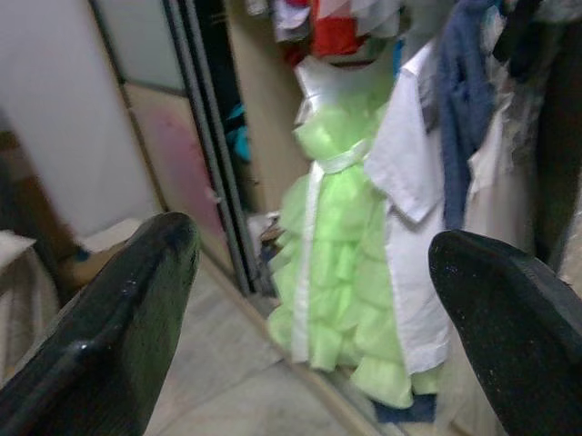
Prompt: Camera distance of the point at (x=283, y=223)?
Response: It's 30.6 inches away.

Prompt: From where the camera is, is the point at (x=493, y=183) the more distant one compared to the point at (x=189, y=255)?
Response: Yes.

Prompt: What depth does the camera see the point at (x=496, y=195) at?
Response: It's 20.1 inches away.

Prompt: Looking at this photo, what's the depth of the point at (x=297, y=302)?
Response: Around 30.9 inches.

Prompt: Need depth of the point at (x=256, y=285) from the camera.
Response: 44.1 inches.

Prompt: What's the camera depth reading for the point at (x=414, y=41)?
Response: Estimated at 19.3 inches.

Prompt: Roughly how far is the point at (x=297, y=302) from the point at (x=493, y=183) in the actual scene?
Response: ~17.6 inches

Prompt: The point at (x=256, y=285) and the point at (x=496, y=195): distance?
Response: Close to 29.9 inches.

